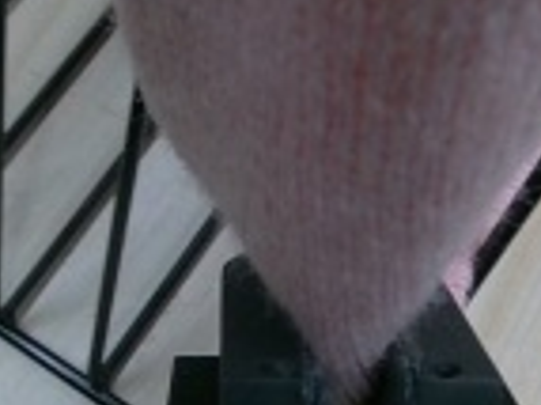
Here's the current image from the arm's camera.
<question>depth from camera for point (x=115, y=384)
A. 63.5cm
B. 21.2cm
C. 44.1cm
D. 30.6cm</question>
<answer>B</answer>
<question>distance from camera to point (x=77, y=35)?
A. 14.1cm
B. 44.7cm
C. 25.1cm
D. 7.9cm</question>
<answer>C</answer>
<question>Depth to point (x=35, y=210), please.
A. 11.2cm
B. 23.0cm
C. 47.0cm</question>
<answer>B</answer>
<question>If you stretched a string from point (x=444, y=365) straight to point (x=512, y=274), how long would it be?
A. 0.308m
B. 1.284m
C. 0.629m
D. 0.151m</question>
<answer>D</answer>
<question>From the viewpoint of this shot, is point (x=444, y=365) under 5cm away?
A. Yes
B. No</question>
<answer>B</answer>
